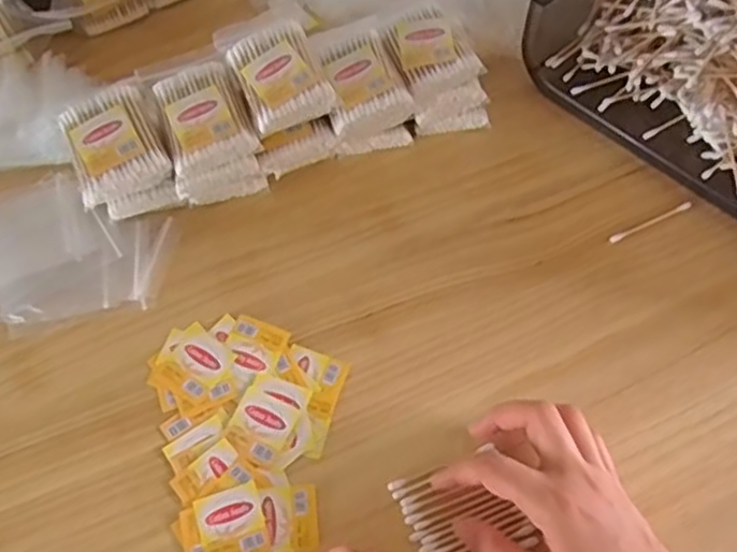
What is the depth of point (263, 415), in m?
0.469
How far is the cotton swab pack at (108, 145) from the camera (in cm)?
49.5
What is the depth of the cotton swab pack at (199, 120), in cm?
50.1
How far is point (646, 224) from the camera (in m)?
0.538
